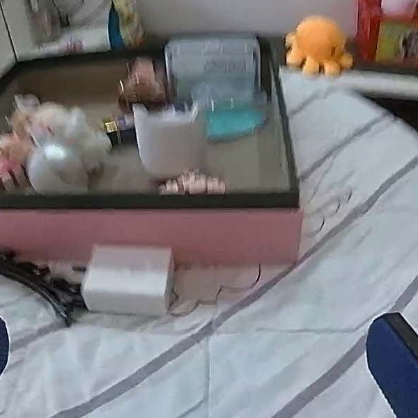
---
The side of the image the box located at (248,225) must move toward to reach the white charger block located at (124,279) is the left.
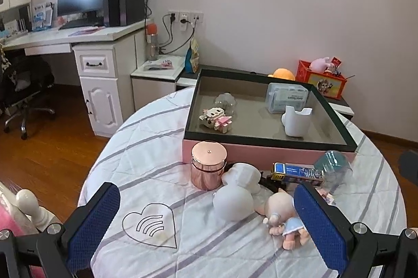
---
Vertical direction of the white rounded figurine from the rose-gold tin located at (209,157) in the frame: down
